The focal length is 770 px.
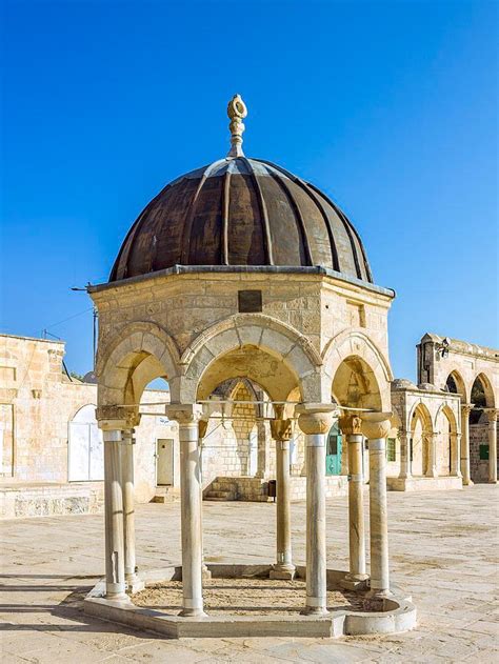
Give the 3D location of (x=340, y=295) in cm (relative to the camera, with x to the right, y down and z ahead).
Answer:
(99, -40, 837)

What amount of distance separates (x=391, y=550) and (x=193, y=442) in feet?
23.0

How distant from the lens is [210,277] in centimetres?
779

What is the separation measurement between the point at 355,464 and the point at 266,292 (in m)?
2.74

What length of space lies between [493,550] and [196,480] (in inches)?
316

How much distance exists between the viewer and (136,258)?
8664 mm

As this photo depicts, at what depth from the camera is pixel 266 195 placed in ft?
27.5

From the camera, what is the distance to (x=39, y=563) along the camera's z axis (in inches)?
476

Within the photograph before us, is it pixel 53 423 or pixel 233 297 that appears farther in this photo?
pixel 53 423

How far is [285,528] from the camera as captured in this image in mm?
10367

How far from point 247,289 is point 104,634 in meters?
3.63

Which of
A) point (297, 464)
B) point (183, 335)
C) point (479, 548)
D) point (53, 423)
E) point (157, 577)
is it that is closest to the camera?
point (183, 335)

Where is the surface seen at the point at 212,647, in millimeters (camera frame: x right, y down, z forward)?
(-330, 2791, 6828)

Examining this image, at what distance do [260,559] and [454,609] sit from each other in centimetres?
417

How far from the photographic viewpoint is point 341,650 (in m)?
6.75

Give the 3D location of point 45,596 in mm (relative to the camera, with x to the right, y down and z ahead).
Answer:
(-2484, 3222, 9422)

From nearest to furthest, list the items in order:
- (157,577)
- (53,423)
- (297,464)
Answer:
(157,577) → (53,423) → (297,464)

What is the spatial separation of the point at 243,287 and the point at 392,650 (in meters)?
3.69

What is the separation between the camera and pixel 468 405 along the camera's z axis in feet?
116

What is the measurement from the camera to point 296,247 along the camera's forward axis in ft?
26.8

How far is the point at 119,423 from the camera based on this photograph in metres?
8.76

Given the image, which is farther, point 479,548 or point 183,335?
point 479,548
